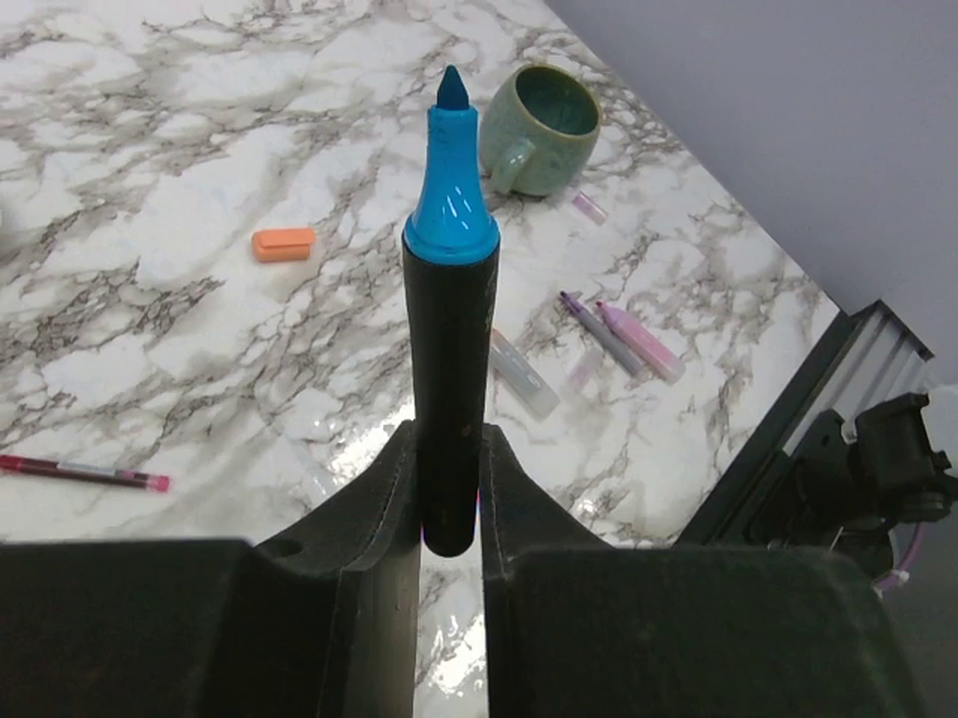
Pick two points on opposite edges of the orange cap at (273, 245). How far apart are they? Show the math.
Actual size ~ 4.4 cm
Edge pixels: (252, 245), (313, 245)
Apparent size = 313 - 252 = 61 px
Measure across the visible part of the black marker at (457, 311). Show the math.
Actual size ~ 1.5 cm
Edge pixels: (407, 311), (493, 311)
Apparent size = 493 - 407 = 86 px
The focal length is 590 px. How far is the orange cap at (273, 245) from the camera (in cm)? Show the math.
Depth = focal length * actual size / apparent size = 590 * 4.4 / 61 = 42.6 cm
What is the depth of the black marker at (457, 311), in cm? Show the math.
Depth = focal length * actual size / apparent size = 590 * 1.5 / 86 = 10.3 cm
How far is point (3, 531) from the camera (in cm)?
31.9
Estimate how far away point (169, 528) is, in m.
0.348
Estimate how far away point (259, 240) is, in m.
0.434
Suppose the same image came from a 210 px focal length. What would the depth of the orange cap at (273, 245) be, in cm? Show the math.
Depth = focal length * actual size / apparent size = 210 * 4.4 / 61 = 15.1 cm
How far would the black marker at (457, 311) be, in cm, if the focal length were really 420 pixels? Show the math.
Depth = focal length * actual size / apparent size = 420 * 1.5 / 86 = 7.3 cm
